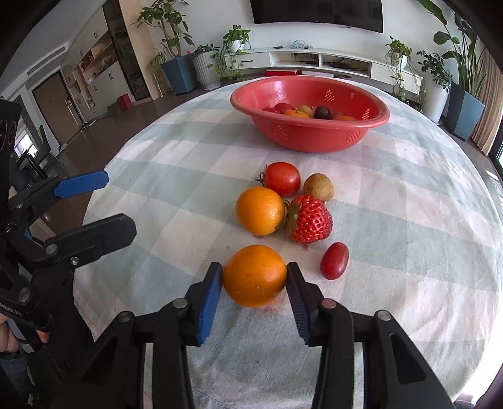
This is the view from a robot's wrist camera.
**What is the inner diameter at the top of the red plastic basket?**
about 18.4 centimeters

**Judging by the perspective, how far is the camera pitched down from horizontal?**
about 50°

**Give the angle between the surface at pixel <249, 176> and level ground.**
about 0°

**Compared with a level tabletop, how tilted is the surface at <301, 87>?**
about 65°

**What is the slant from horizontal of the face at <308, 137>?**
about 64°

